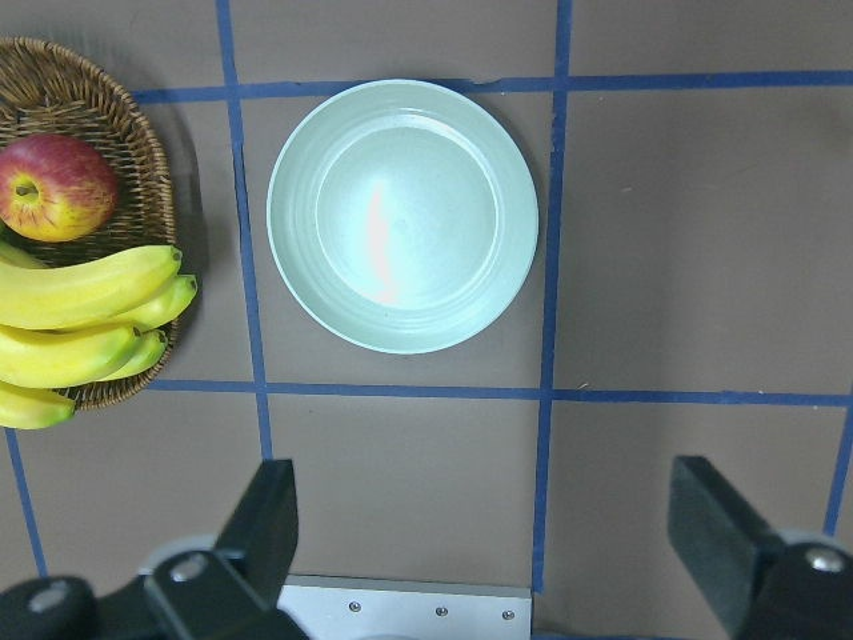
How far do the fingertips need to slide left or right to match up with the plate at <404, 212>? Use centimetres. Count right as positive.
-4.4

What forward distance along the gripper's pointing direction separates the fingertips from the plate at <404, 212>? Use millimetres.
325

